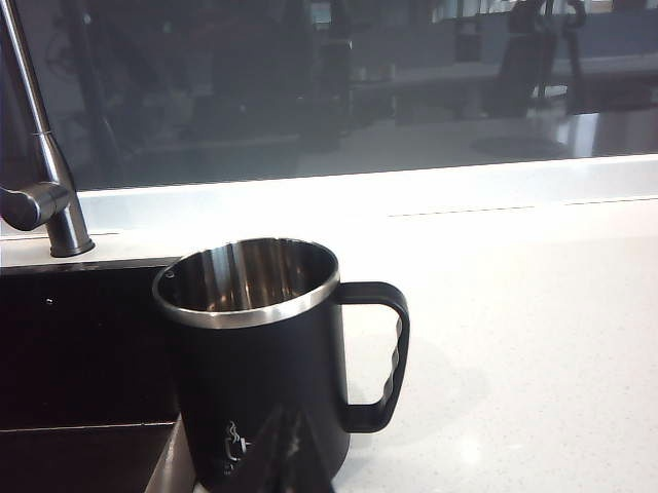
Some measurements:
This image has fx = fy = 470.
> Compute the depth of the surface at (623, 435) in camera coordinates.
25.5 centimetres
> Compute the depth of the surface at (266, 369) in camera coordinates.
19.2 centimetres
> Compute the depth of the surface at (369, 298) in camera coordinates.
21.1 centimetres
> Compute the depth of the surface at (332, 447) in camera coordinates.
23.1 centimetres
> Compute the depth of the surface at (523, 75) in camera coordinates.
57.2 centimetres
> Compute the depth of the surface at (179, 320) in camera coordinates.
18.8 centimetres
